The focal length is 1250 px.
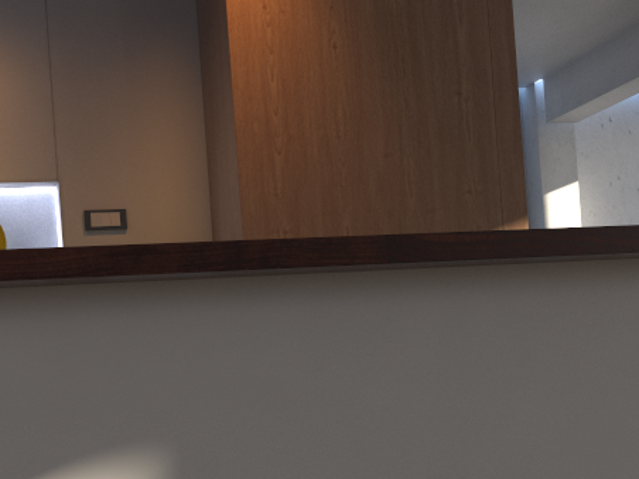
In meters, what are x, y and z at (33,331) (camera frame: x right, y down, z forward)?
(-0.48, 0.15, 2.09)

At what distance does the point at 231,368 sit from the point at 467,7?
2821 mm

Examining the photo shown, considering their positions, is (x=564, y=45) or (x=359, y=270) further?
(x=564, y=45)

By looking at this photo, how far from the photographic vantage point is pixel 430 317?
7.45 feet

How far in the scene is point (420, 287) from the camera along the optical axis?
7.45 feet

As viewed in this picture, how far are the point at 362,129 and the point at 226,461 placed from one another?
2.52m

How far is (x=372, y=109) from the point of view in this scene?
4.54 meters

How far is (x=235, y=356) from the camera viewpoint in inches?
85.4

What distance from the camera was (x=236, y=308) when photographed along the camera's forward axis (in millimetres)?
2181

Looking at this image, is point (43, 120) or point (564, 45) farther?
point (564, 45)

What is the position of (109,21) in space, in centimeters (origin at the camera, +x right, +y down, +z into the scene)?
(-80, -82, 490)

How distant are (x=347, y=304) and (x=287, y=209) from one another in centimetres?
220

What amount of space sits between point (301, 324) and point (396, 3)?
2.62 m

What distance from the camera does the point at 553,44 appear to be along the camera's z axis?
1300cm

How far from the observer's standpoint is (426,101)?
15.1 ft

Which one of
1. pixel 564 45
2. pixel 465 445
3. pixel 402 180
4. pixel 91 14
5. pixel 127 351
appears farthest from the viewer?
pixel 564 45

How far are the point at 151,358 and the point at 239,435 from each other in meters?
0.20

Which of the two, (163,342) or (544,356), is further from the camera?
(544,356)

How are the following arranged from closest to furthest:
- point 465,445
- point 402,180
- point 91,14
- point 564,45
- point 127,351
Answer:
1. point 127,351
2. point 465,445
3. point 402,180
4. point 91,14
5. point 564,45

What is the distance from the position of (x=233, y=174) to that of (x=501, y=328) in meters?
2.28

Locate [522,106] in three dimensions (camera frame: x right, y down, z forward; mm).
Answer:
(2393, -1555, 14989)

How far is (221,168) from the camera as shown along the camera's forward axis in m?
4.67

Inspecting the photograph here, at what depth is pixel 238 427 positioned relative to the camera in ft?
7.07
